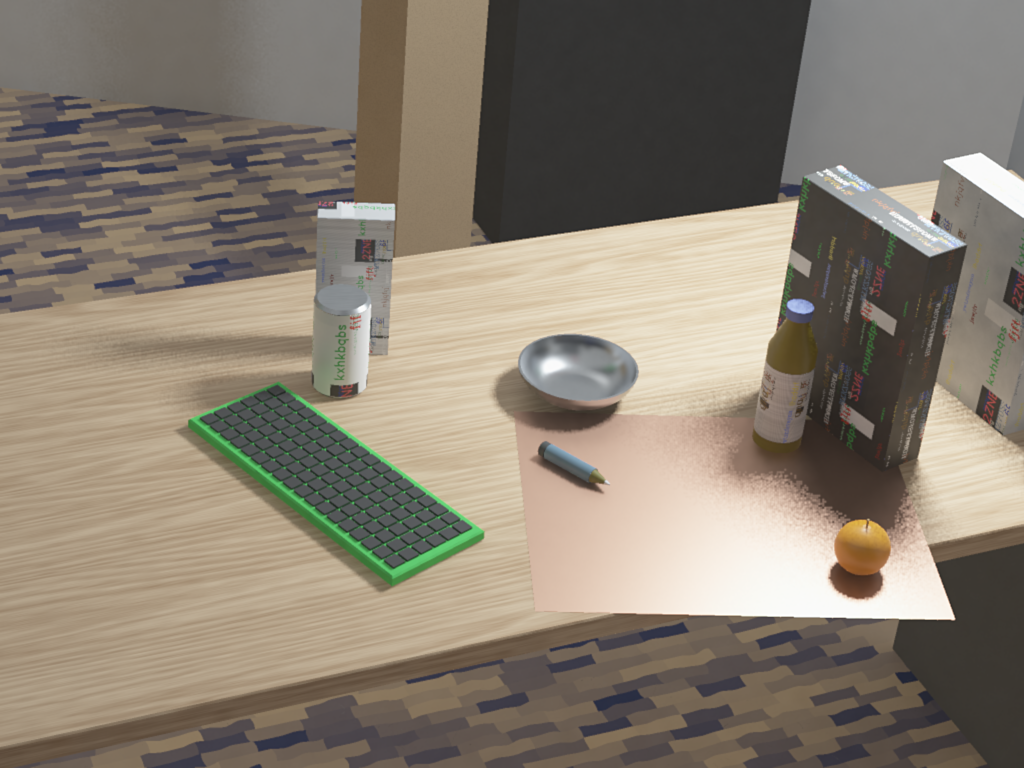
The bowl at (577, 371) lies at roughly 2.48 m from the camera.
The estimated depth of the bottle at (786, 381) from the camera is 2.32 m.
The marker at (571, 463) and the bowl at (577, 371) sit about 0.21 m from each other.
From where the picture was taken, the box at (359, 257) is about 2.41 m away.
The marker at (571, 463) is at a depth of 2.30 m.
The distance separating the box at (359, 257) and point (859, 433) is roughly 0.62 m.
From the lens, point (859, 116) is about 4.86 m away.
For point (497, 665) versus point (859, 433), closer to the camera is point (859, 433).
